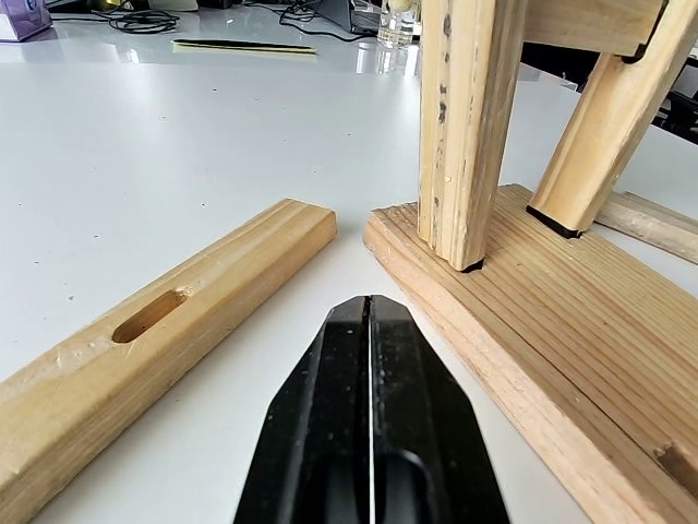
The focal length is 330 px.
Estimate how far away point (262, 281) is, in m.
0.157
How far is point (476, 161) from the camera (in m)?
0.131
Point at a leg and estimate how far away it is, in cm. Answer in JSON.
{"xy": [473, 37], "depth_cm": 10.9}
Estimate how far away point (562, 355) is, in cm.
13.6
